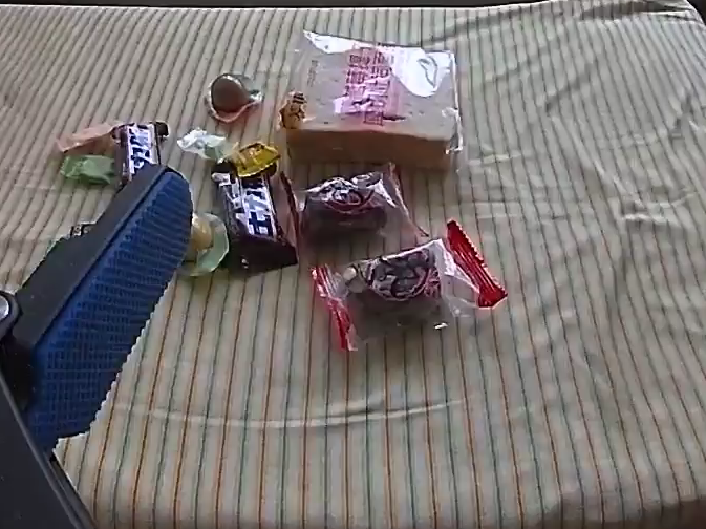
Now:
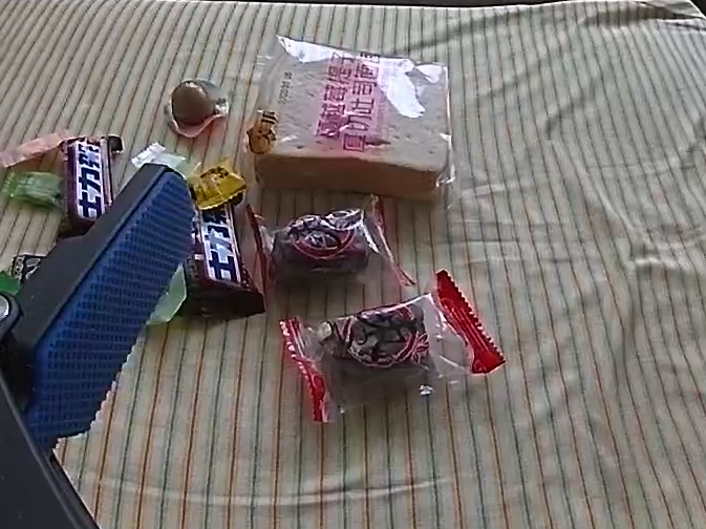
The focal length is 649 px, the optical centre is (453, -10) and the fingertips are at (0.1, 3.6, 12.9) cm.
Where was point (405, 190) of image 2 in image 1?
[419, 159]
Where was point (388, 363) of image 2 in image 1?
[405, 296]
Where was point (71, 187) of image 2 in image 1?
[124, 165]
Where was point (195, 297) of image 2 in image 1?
[236, 251]
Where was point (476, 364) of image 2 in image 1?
[482, 299]
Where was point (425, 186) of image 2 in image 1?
[436, 154]
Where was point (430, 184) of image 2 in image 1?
[441, 152]
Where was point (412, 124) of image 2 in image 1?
[424, 102]
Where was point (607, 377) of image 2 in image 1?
[601, 314]
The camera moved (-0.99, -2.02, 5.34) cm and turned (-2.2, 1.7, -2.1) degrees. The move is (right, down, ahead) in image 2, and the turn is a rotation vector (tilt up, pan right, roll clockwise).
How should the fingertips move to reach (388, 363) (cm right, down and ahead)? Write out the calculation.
Same point in image 1: (405, 296)
Lens distortion: too large to triangulate
Estimated depth ≈ 23.4 cm
Right of the camera ≈ -2.7 cm
Down from the camera ≈ 15.3 cm
From the fingertips = (right, down, depth) − fingertips = (-2.7, 15.3, 23.4) − (0.1, 3.6, 12.9) = (-2.8, 11.7, 10.5) cm
If I closed now, would that point be between the fingertips? no
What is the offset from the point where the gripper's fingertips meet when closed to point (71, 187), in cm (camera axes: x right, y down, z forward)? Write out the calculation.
Same point in image 1: (124, 165)
Lens distortion: too large to triangulate
Estimated depth ≈ 28.3 cm
Right of the camera ≈ -19.8 cm
Down from the camera ≈ 10.2 cm
From the fingertips = (right, down, depth) − fingertips = (-19.8, 10.2, 28.3) − (0.1, 3.6, 12.9) = (-19.9, 6.6, 15.4) cm
If I closed now, would that point be between the fingertips? no
